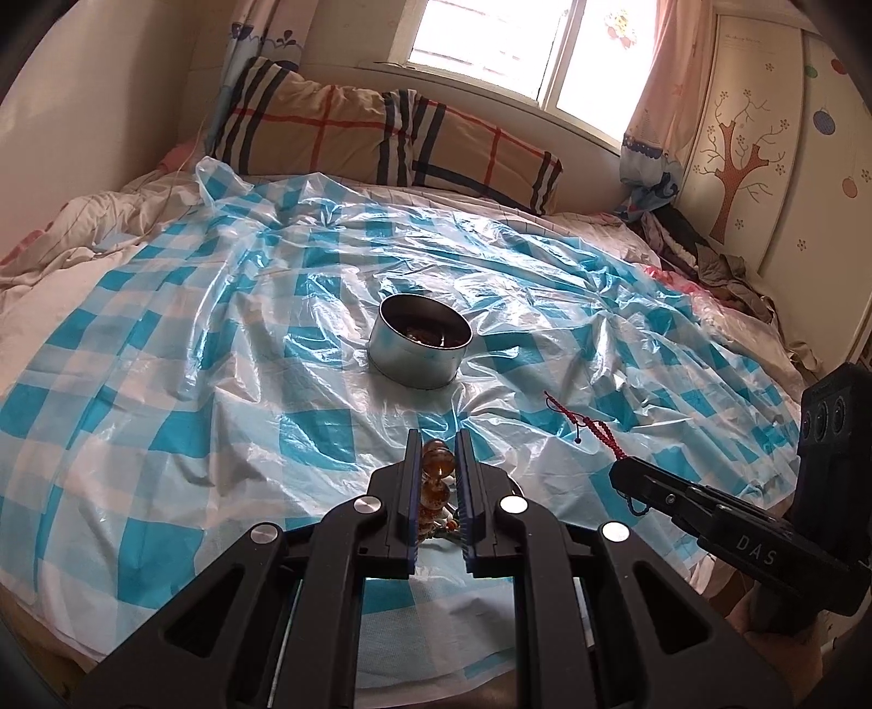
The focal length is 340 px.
**Question:** For a two-finger grasp, how wide is the round metal tin? (Unit: centimetres)
**Answer:** about 9.1 centimetres

